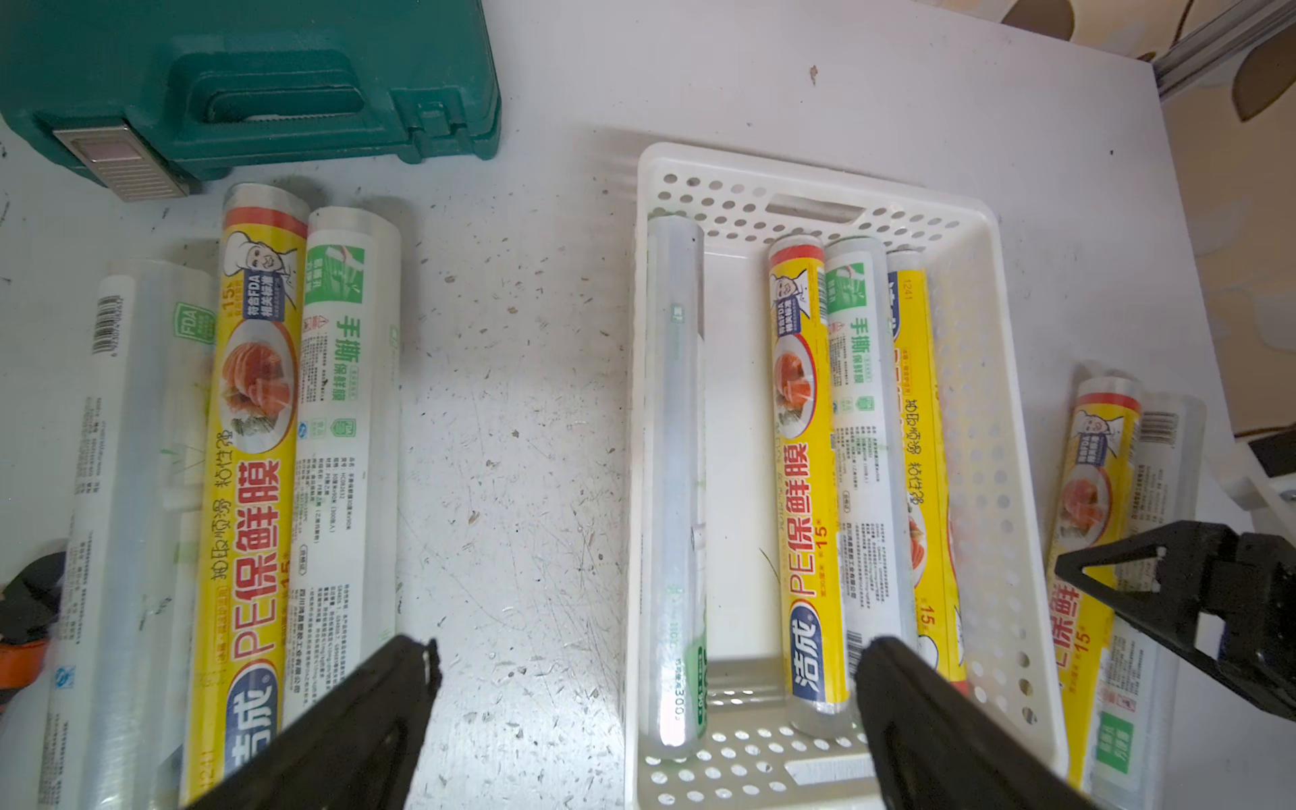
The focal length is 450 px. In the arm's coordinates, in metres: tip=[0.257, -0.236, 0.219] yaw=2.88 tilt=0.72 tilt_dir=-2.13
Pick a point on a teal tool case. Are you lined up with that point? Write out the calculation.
Teal tool case: at (245, 85)
Going straight down, the gripper lands at: (567, 557)
Error right in the image ≈ -0.200 m
Error up in the image ≈ 0.259 m
Image right, in the arm's axes = (cos(yaw), sin(yaw)) = (cos(2.88), sin(2.88)) = (-0.966, 0.259)
Image up, in the arm's axes = (-sin(yaw), cos(yaw)) = (-0.259, -0.966)
Move = error right * image right + error up * image up = -0.200 * (-0.966, 0.259) + 0.259 * (-0.259, -0.966) = (0.126, -0.302) m
Goal = tip + move = (0.257, -0.236) + (0.126, -0.302) = (0.383, -0.538) m
Length of the move = sqrt(0.126^2 + (-0.302)^2) = 0.327 m
Lined up (within 0.02 m)? 0.327 >= 0.02, so no
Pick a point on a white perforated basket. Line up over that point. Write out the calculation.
White perforated basket: at (817, 188)
Going straight down, the gripper lands at: (567, 557)
Error right in the image ≈ 0.144 m
Error up in the image ≈ 0.216 m
Image right, in the arm's axes = (cos(yaw), sin(yaw)) = (cos(2.88), sin(2.88)) = (-0.966, 0.259)
Image up, in the arm's axes = (-sin(yaw), cos(yaw)) = (-0.259, -0.966)
Move = error right * image right + error up * image up = 0.144 * (-0.966, 0.259) + 0.216 * (-0.259, -0.966) = (-0.195, -0.171) m
Goal = tip + move = (0.257, -0.236) + (-0.195, -0.171) = (0.062, -0.407) m
Length of the move = sqrt((-0.195)^2 + (-0.171)^2) = 0.259 m
Lined up before moving (within 0.02 m)? 0.259 >= 0.02, so no
